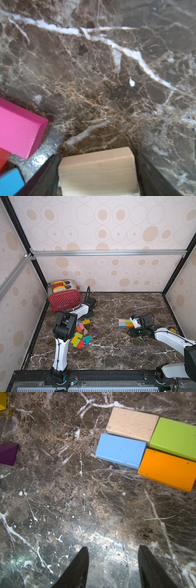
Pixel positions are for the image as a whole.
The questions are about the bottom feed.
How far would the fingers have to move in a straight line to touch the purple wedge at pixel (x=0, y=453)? 0.25 m
